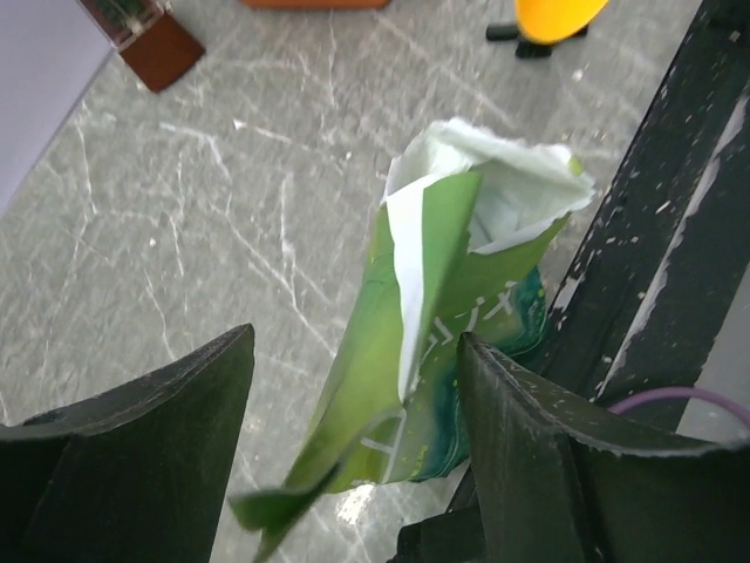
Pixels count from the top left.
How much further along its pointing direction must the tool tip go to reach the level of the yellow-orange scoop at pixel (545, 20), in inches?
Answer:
~6.2 in
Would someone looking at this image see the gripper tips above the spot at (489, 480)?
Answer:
yes
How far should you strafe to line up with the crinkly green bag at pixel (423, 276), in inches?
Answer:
right by 0.8 in
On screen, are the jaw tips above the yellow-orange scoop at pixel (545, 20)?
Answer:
no
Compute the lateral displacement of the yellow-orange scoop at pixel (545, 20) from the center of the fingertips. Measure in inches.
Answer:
right by 3.4 in
